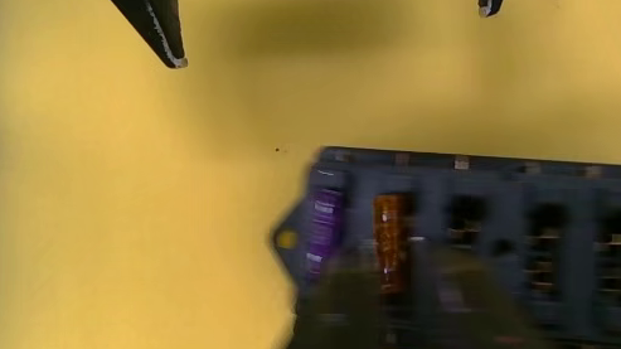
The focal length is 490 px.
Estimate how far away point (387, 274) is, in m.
0.104
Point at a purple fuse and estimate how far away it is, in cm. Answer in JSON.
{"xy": [326, 203], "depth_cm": 11.0}
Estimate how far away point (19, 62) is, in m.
0.146
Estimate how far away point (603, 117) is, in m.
0.128
